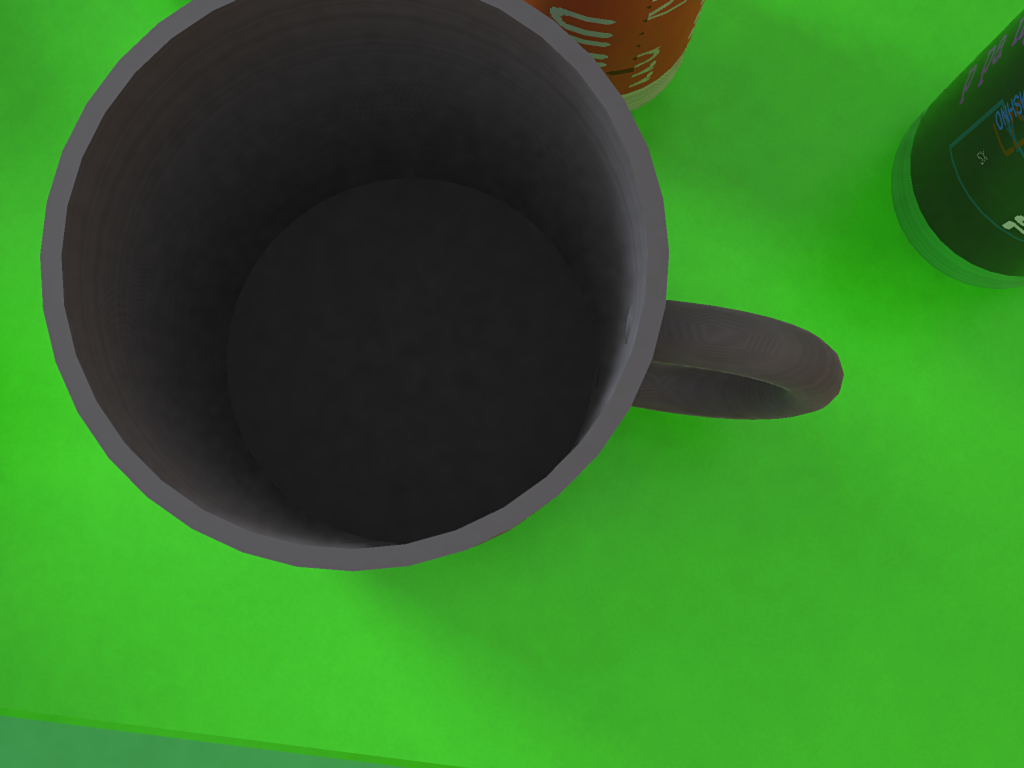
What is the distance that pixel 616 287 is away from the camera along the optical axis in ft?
0.767

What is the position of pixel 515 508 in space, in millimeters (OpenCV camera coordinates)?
(0, 17, 181)

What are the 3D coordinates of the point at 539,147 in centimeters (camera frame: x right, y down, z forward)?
(0.5, -4.3, 24.0)

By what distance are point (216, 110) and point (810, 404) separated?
4.38 inches

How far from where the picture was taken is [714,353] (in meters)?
0.200

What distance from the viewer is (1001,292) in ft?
0.987

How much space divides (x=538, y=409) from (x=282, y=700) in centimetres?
8.5

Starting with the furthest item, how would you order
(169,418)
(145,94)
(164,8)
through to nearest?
(164,8)
(169,418)
(145,94)

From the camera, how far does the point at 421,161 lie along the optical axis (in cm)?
28.5

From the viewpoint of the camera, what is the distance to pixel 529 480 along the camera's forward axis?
292 mm

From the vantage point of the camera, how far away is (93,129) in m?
0.187

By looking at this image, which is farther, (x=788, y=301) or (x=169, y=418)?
(x=788, y=301)

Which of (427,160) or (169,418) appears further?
(427,160)

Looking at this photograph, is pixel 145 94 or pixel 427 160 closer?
pixel 145 94

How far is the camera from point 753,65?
1.006 ft

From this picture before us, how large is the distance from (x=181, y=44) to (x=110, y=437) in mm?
58

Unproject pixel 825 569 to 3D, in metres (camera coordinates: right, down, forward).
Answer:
(0.070, 0.041, 0.294)

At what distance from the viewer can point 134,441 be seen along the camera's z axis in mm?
189

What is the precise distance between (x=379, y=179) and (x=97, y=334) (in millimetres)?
112

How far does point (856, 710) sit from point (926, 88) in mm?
143

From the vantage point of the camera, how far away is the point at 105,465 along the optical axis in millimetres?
296

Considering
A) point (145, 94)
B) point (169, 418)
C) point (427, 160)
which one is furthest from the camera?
point (427, 160)

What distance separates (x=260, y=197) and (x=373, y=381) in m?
0.049
